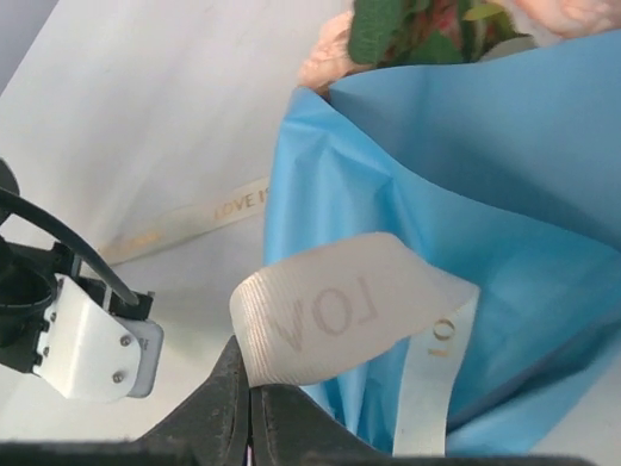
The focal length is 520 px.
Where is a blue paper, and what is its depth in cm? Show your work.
Position in the image: (551, 166)
Endpoints: (496, 61), (556, 421)
Apparent size = sqrt((556 - 496)^2 + (421 - 61)^2) = 365 px
Physical size: about 15.3 cm
Distance = focal length * physical size / apparent size = 520 * 15.3 / 365 = 21.8 cm
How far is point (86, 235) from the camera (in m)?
0.447
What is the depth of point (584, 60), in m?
0.193
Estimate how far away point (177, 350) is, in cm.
36.5
